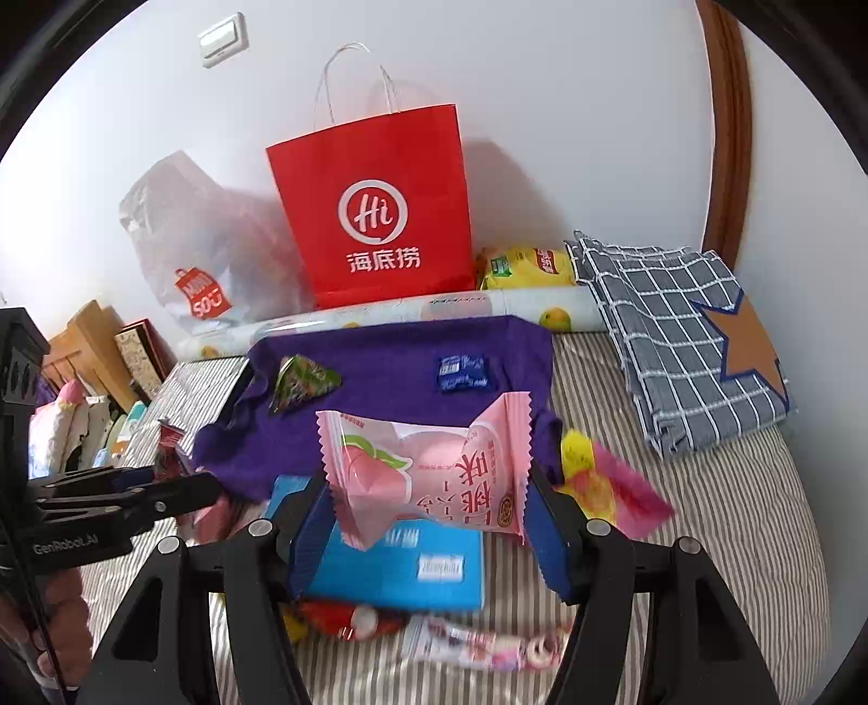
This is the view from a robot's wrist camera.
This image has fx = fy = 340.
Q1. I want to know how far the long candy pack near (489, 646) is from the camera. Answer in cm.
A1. Its depth is about 15.4cm.

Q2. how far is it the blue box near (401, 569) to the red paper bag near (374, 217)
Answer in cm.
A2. About 35.7cm.

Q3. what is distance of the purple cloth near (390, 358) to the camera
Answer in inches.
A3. It's about 15.3in away.

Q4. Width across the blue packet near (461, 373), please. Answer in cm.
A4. roughly 5.3cm

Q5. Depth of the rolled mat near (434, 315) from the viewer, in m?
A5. 0.383m or so.

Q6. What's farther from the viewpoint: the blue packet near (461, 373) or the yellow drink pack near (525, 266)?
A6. The farther one is the yellow drink pack.

